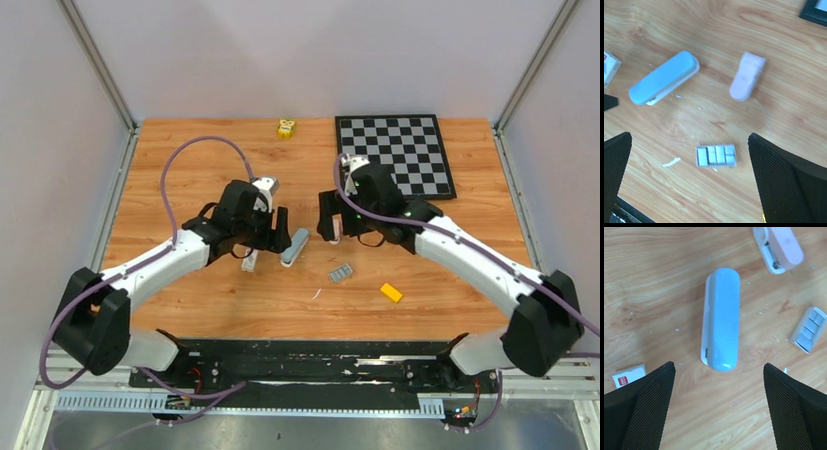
Query: How far does the arm still need to advance before the fingertips are even with the pale blue stapler located at (665, 78)?
[1] 4.9 inches
[2] 14.6 inches
[3] 8.5 inches
Result: 1
Query: How should I move, left or right, to get my gripper in line with the pale blue stapler located at (665, 78)?
[1] left
[2] right
Result: 1
